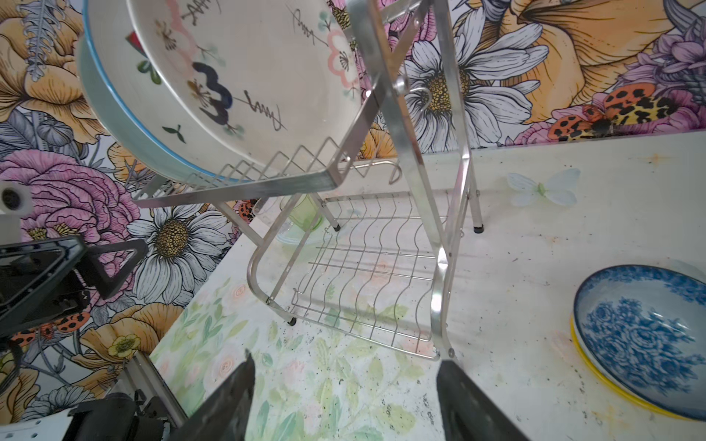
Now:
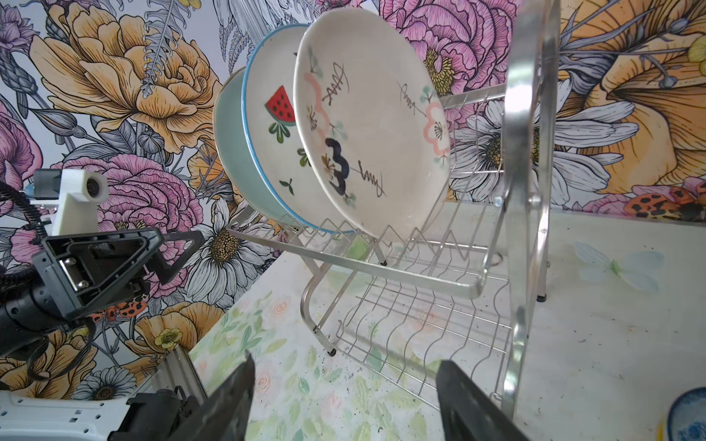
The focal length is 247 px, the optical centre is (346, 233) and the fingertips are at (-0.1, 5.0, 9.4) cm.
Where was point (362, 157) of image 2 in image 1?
[249, 87]
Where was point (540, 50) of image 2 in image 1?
out of view
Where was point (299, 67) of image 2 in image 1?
out of view
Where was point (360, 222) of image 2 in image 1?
[246, 151]
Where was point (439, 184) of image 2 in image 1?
[351, 117]
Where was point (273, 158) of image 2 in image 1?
[146, 100]
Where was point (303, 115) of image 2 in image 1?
[150, 30]
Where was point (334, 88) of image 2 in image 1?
[199, 6]
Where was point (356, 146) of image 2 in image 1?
[240, 74]
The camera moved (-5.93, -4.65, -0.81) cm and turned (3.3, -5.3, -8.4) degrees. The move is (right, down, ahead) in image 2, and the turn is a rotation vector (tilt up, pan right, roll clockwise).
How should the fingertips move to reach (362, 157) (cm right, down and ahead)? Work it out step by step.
Same point in image 1: (249, 87)
Lens distortion: small
Corrected for the turn = (249, 87) rotated by (-3.3, 5.3, 8.4) degrees = (297, 99)
Shift in x = 297 − 362 = -65 px
Pixels from centre = 297 − 346 = -49 px
Depth = (focal length × move right − pixels from centre × move ahead) ÷ shift = (247 × (-5.93) − (-49) × (-0.81)) ÷ (-65) = (-1464.71 − 39.69) ÷ (-65) = -1504.4 ÷ (-65) = 23.1 cm
Right of the camera ≈ 1.5 cm
Down from the camera ≈ -6.6 cm
From the fingertips = (right, down, depth) − fingertips = (1.5, -6.6, 23.1) − (-0.1, 5.0, 9.4) = (1.6, -11.6, 13.7) cm
Between the fingers? no
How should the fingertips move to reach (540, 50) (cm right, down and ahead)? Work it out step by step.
Same point in image 1: out of view, so can't triangulate
Depth by eye ≈ 12.5 cm
Right of the camera ≈ 9.8 cm
Down from the camera ≈ -8.6 cm
From the fingertips = (right, down, depth) − fingertips = (9.8, -8.6, 12.5) − (-0.1, 5.0, 9.4) = (9.9, -13.6, 3.1) cm
Between the fingers? no
